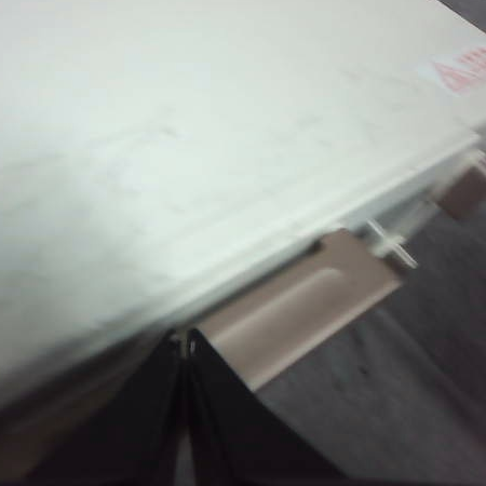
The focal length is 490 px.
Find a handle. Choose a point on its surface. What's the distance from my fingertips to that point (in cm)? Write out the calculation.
Where the fingertips would meet: pixel (184, 326), depth ≈ 13.3 cm
Handle: pixel (306, 308), depth ≈ 14.3 cm
Ahead = object depth - fingertip depth = 14.3 - 13.3 = 1.0 cm
Right of the fingertips ≈ 3.5 cm
Down from the fingertips ≈ -0.3 cm
Straight-line distance = √(ahead² + right² + down²) = √(1.0² + 3.5² + (-0.3)²) = 3.7 cm
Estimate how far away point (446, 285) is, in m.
0.411
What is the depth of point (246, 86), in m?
0.179
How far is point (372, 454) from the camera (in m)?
0.317
